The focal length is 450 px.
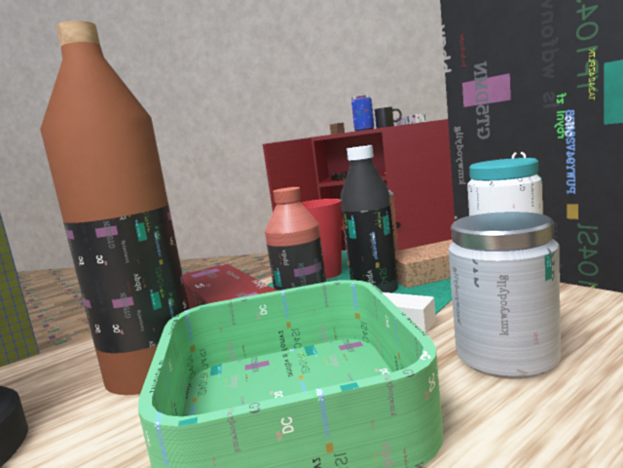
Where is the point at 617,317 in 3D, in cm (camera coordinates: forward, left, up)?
(42.1, -28.4, -7.7)

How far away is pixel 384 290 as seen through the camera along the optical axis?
1.796 ft

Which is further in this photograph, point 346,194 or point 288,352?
point 346,194

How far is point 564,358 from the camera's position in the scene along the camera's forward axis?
1.199 feet

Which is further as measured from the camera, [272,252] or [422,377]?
[272,252]

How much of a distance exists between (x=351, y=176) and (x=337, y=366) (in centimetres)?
23.1

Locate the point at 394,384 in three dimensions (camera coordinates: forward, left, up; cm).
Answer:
(25.3, -4.6, -8.4)

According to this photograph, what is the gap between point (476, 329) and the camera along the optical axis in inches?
13.66

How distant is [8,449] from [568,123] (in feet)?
2.786

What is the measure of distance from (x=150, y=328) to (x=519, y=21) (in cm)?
77.5

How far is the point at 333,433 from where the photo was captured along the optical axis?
25.2 centimetres

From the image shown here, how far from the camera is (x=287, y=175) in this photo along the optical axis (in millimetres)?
1869

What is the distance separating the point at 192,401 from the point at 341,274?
0.327 m

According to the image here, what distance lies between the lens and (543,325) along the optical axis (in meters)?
0.332

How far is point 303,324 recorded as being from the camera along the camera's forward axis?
1.415 ft

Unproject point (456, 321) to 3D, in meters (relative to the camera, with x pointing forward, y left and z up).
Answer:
(0.371, -0.118, -0.071)

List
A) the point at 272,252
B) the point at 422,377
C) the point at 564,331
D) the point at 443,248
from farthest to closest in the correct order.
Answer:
the point at 443,248 > the point at 272,252 > the point at 564,331 > the point at 422,377

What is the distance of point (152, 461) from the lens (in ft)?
0.845

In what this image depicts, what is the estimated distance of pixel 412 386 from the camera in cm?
25.7

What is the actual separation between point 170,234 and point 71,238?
79mm

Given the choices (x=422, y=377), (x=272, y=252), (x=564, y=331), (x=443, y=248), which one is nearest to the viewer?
(x=422, y=377)

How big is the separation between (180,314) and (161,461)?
16.5 centimetres
